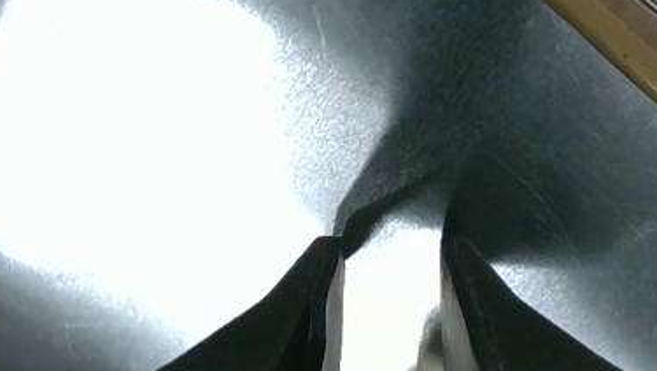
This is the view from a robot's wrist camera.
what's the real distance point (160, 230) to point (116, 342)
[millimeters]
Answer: 33 mm.
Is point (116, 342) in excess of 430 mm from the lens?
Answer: No.
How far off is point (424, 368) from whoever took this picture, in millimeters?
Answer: 163 mm.
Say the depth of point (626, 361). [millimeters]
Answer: 156 mm.
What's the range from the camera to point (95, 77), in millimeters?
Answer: 150 mm.
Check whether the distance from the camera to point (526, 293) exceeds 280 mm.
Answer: No.
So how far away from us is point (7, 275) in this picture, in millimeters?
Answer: 176 mm.
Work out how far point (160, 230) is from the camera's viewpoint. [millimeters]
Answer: 164 mm.
